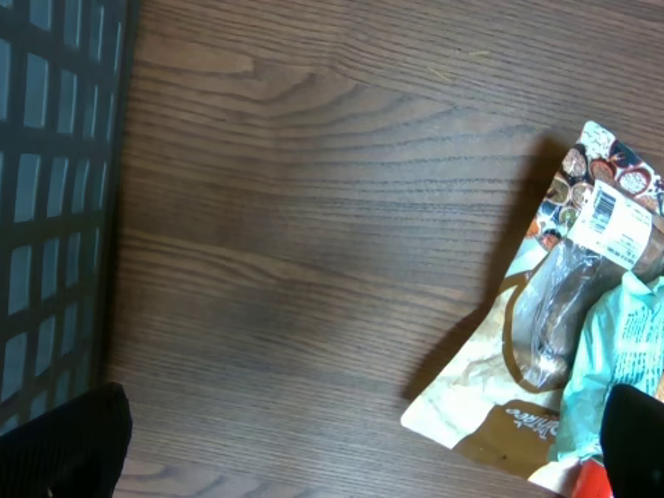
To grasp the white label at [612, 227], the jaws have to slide right.
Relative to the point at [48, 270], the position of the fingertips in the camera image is lower.
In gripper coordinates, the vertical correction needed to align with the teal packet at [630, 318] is 7.9 centimetres down.
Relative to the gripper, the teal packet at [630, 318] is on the right.
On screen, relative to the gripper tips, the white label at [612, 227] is higher.
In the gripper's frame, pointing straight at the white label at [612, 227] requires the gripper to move down.
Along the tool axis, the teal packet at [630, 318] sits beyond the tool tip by 14.8 centimetres.
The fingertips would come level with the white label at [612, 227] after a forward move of 17.7 centimetres.
